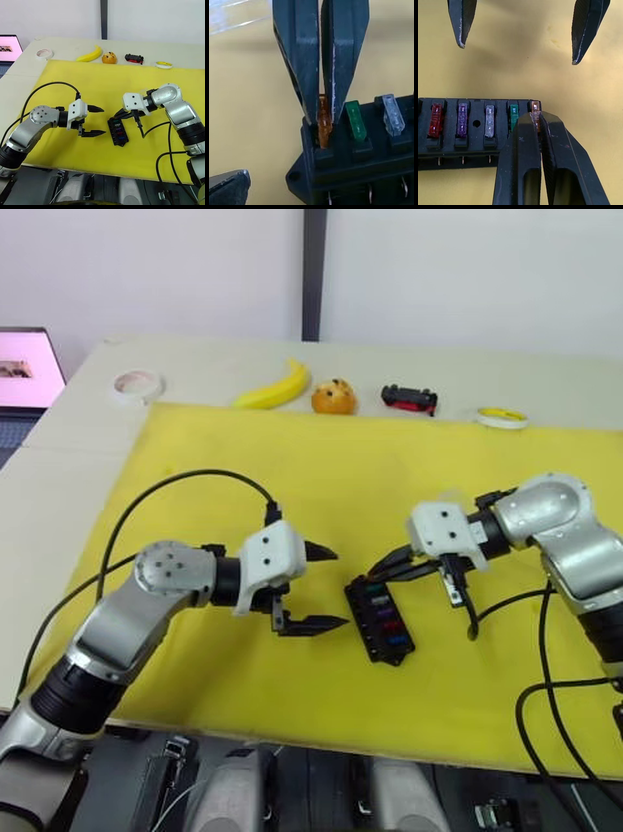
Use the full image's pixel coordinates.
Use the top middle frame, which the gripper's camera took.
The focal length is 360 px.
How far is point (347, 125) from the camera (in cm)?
14.9
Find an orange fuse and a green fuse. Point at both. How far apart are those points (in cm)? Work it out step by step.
Orange fuse: at (324, 127), depth ≈ 14.0 cm
Green fuse: at (355, 121), depth ≈ 14.5 cm
Gap across the image ≈ 1.3 cm
Depth gap = 14.5 - 14.0 = 0.5 cm
Distance = sqrt(gap across the image^2 + depth gap^2) = sqrt(1.3^2 + 0.5^2) = 1.4 cm
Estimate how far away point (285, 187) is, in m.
0.17
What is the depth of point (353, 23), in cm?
13.1
